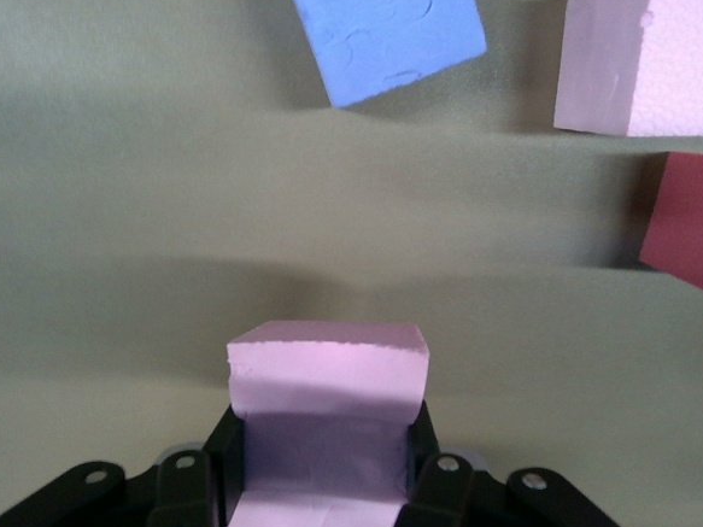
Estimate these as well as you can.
Measured from the camera, the surface at (444, 507) is 0.096 meters away.
In this photo, of the surface at (438, 232) and the surface at (701, 52), the more distant one is the surface at (438, 232).
The camera sees the surface at (699, 347) at a depth of 0.274 meters.
From where the picture was taken, the pink block at pixel (327, 381) is about 0.133 meters away.
The difference in camera distance, the surface at (17, 238) minus the surface at (697, 101), is 0.069 meters.
The Euclidean distance from the pink block at pixel (327, 381) to the surface at (444, 507) measures 0.048 meters.
